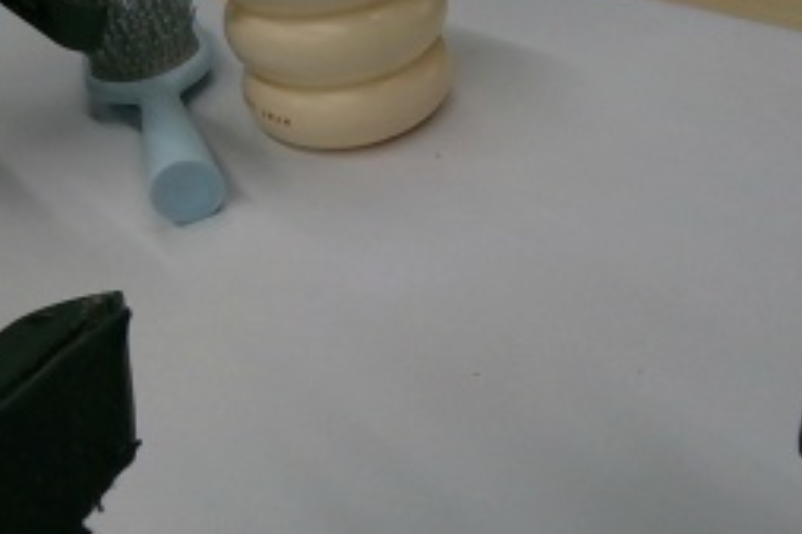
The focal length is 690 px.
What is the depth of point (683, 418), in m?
0.199
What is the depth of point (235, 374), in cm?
23.2
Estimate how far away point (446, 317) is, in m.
0.239
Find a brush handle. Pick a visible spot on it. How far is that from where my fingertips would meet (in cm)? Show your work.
Where the fingertips would meet: at (451, 302), depth ≈ 11.2 cm
Brush handle: at (187, 184), depth ≈ 28.6 cm
Ahead = object depth − fingertip depth = 28.6 − 11.2 = 17.4 cm
Right of the fingertips ≈ -9.6 cm
Down from the fingertips ≈ -3.9 cm
Straight-line distance = √(ahead² + right² + down²) = √(17.4² + (-9.6)² + (-3.9)²) = 20.3 cm
